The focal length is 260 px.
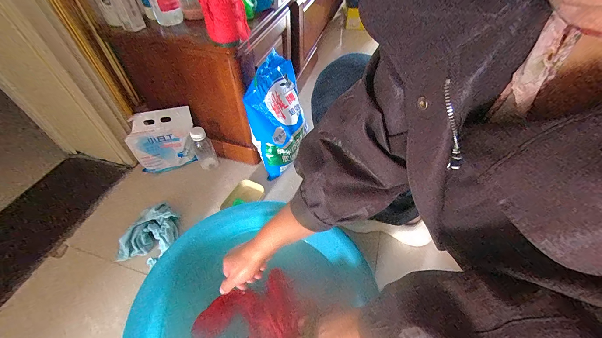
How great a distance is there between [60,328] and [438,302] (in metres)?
0.749

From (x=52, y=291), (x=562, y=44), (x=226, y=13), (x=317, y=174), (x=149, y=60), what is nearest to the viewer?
(x=562, y=44)

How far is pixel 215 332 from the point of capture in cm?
45.1

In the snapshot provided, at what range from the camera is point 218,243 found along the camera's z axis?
525 mm

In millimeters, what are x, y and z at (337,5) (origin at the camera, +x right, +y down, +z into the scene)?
(217, -983, 1535)

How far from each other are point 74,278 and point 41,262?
10.2 cm

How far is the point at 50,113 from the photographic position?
78.0 centimetres

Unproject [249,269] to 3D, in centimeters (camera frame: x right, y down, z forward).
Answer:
(-8.4, 16.5, 41.9)

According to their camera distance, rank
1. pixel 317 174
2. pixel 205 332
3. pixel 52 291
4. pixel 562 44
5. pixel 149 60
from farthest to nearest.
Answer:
pixel 149 60 → pixel 52 291 → pixel 205 332 → pixel 317 174 → pixel 562 44

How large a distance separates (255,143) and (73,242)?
0.542 meters

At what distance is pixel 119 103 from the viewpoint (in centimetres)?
74.9

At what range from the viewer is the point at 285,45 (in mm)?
890

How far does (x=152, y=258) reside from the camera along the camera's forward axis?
24.49 inches

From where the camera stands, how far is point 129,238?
2.049 ft

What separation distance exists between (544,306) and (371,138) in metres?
0.197

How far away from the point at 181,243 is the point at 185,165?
41.5cm

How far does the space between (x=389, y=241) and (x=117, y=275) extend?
2.253 feet

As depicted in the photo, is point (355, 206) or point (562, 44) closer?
point (562, 44)

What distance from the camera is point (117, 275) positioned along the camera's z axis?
24.53 inches

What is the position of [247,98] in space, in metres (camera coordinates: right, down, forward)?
(-0.130, -0.173, 0.623)

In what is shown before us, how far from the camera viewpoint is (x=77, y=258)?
64.7 centimetres

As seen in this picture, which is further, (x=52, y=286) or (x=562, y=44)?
(x=52, y=286)

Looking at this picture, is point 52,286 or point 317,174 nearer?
point 317,174
